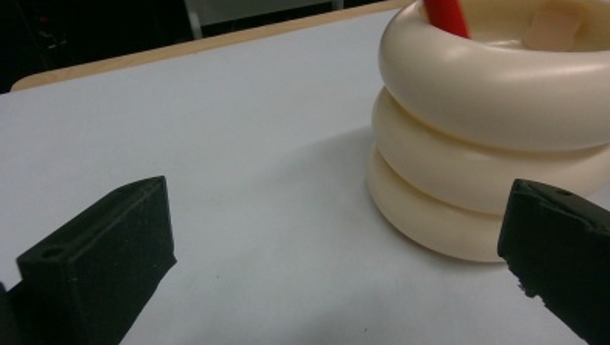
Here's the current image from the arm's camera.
Operator: Of the spot at pixel column 467, row 73 and the spot at pixel column 148, row 85, which has the smaller depth?
Robot: the spot at pixel column 467, row 73
Operator: Estimate how far the cream ringed holder at column 499, row 123 lies from the spot at pixel column 467, row 73 in the physical scene.
Robot: 20 mm
Operator: How much distance separates the camera from the cream ringed holder at column 499, row 123?
Robot: 111 mm
Operator: What is the depth value of the spot at pixel column 8, row 33?
Robot: 1034 mm
Operator: Depth estimate for the spot at pixel column 569, row 279, please.
Robot: 70 mm
Operator: Pick the nearer of the spot at pixel column 65, row 94 and the spot at pixel column 250, row 11.
Robot: the spot at pixel column 65, row 94
